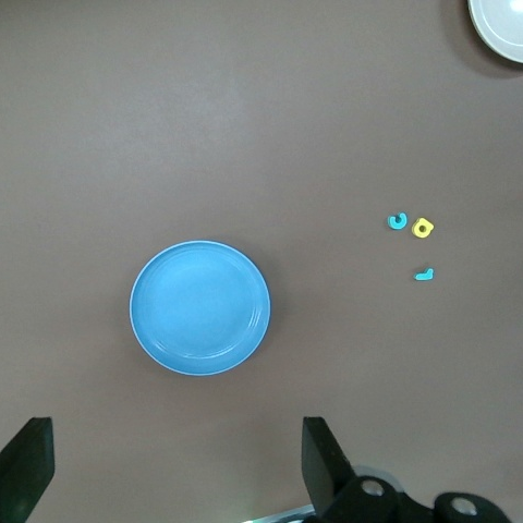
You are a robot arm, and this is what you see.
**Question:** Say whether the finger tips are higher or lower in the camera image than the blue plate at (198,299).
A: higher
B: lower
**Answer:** B

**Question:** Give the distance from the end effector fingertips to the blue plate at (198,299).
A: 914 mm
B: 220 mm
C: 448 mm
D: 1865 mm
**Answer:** C

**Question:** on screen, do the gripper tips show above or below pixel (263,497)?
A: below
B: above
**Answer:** B

